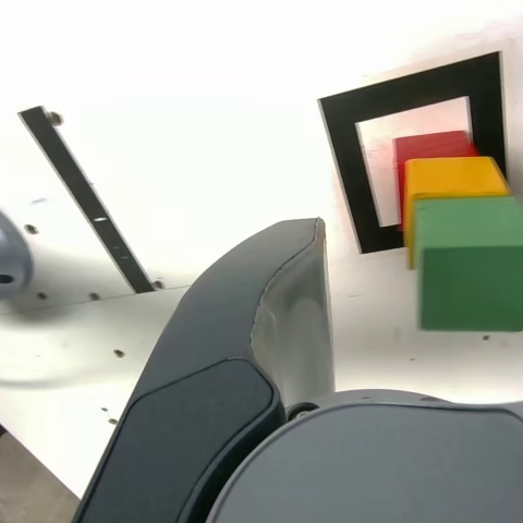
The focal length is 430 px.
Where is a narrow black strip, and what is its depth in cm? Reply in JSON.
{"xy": [35, 119], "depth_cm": 27.1}
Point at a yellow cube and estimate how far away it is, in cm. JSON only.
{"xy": [425, 177], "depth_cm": 17.5}
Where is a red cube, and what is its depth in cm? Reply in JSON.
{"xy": [451, 144], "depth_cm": 22.5}
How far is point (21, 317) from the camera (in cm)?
38.3
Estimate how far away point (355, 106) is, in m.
0.239
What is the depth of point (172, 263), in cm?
32.2
